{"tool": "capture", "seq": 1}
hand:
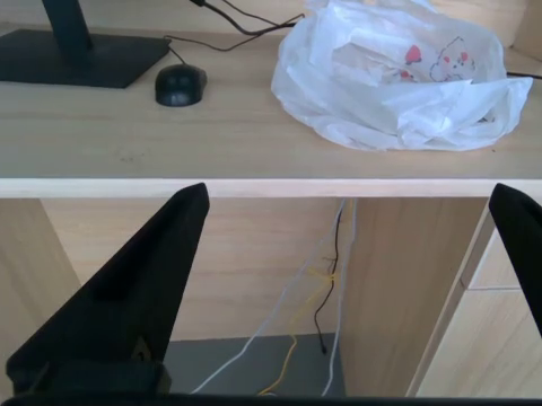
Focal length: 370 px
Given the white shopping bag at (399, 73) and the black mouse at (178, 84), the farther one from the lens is the white shopping bag.
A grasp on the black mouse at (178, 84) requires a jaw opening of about 53mm.
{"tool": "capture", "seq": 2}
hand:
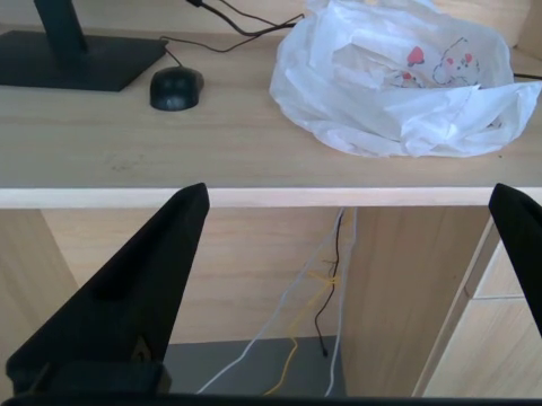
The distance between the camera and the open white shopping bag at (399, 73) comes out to 516mm.
